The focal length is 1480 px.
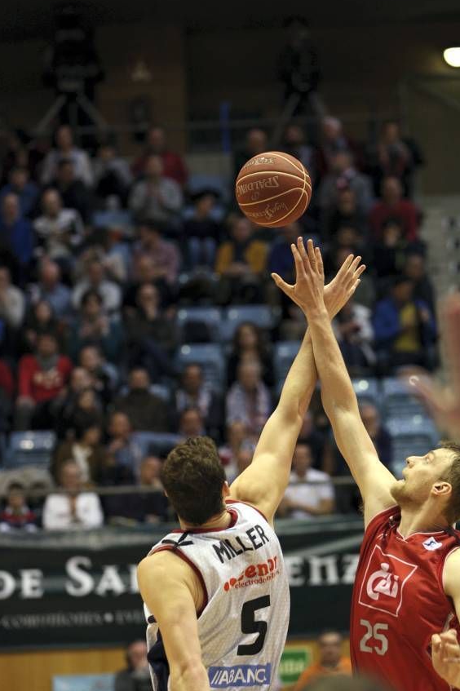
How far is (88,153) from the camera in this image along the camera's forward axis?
19.2m

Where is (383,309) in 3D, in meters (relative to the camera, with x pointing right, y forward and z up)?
(1.62, 15.54, 0.38)

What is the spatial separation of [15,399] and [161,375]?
151 centimetres

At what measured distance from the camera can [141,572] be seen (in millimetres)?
4856

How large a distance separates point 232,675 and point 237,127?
53.0 ft

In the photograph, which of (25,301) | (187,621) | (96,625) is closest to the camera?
(187,621)

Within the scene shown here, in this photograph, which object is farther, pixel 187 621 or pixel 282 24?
pixel 282 24

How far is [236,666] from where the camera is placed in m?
5.00

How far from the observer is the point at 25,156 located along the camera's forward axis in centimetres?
1836

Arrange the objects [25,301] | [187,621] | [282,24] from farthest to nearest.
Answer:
[282,24] → [25,301] → [187,621]

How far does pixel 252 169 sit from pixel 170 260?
994 cm

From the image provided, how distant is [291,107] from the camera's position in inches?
774

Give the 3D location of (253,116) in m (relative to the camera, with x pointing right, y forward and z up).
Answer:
(0.35, 22.32, 3.45)

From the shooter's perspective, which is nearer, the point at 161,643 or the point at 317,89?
the point at 161,643

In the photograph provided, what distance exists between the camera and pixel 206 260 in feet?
56.2

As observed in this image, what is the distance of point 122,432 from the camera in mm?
13510

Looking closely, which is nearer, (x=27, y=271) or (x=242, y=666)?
(x=242, y=666)

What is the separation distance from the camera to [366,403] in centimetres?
1381

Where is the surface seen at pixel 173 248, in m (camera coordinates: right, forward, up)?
(-0.64, 16.83, 1.10)

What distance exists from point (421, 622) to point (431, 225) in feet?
48.0

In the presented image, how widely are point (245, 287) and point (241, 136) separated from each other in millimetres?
6156

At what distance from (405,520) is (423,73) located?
17819 mm

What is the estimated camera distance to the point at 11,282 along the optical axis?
16.7m
